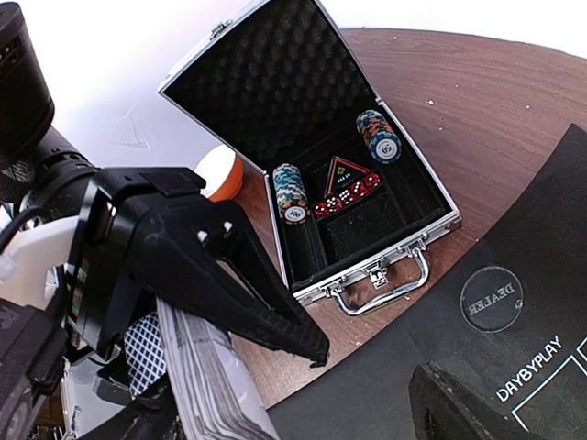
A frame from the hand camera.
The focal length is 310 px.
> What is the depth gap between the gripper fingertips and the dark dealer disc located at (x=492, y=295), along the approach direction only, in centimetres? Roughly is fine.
13 centimetres from the fingertips.
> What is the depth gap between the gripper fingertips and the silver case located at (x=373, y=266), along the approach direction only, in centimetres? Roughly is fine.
20 centimetres from the fingertips.
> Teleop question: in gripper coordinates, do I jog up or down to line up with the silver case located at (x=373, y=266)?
Move down.
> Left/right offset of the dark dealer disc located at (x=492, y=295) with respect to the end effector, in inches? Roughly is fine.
7 inches right.
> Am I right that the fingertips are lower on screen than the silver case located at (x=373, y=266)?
Yes.
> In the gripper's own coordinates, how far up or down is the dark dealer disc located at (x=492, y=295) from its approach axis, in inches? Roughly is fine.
Shift 3 inches down.
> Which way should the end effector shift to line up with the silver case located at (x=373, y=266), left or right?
I'd say right.
